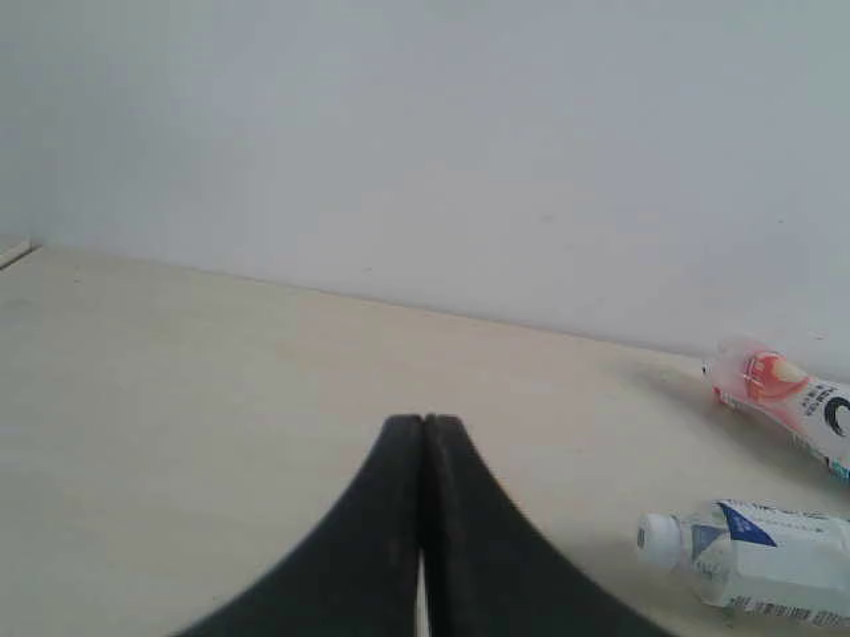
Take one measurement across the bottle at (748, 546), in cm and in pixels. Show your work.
Physical span ≈ 6.0 cm
Endpoints: (738, 609), (755, 504)
Span in the image = √((755 − 738)² + (609 − 504)²) = 106 px
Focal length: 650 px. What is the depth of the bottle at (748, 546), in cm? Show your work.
Distance from the camera = focal length × physical span ÷ span in the image = 650 × 6.0 ÷ 106 = 36.8 cm
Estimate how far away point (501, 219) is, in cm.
66.4
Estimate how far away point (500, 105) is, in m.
0.609
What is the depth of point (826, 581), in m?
0.367
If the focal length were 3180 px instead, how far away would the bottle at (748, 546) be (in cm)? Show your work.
Distance from the camera = focal length × physical span ÷ span in the image = 3180 × 6.0 ÷ 106 = 180.0 cm
